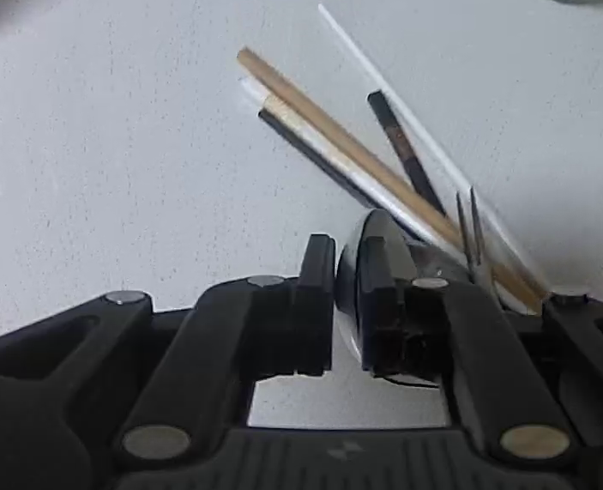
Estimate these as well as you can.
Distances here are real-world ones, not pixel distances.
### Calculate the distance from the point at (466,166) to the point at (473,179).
approximately 0.8cm

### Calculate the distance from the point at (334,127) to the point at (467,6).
approximately 11.4cm

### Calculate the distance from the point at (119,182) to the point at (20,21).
approximately 11.3cm

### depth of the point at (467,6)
approximately 33.0cm

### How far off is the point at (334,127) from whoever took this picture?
approximately 29.2cm

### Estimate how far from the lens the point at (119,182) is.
approximately 28.2cm

